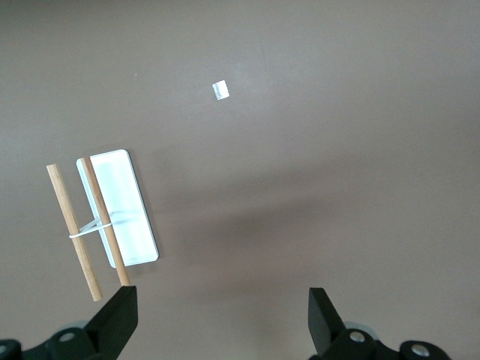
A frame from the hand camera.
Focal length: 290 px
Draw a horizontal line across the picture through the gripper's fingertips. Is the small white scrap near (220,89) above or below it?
above
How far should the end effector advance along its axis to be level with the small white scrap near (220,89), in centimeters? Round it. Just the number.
39
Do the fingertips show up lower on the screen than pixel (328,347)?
no
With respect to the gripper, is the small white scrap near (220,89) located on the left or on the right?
left
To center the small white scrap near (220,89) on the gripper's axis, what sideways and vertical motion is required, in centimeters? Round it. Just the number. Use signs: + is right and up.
(-3, 20)
